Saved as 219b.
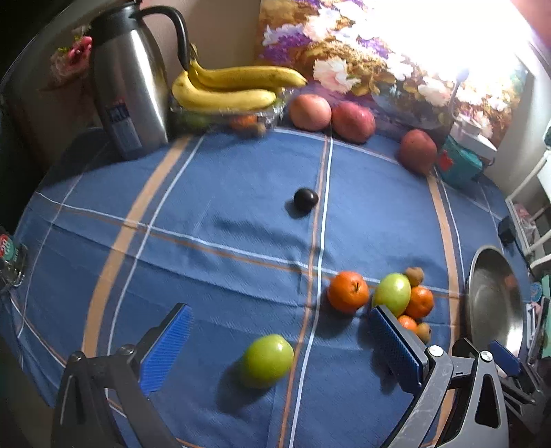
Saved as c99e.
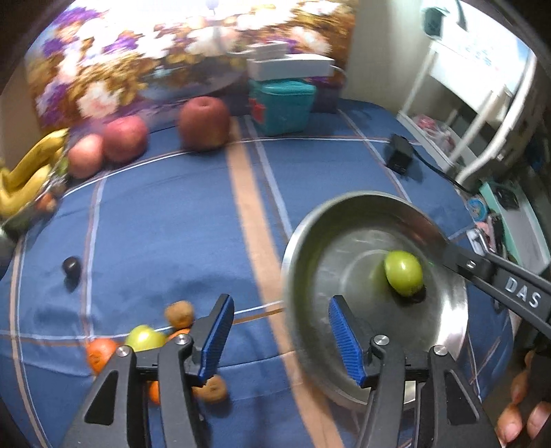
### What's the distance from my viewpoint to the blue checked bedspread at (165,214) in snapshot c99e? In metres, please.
Approx. 0.211 meters

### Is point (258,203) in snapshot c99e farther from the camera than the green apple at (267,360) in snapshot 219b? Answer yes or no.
Yes

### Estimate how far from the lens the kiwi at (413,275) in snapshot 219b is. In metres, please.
Approx. 0.203 meters

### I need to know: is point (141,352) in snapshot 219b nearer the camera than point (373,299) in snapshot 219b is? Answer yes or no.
Yes

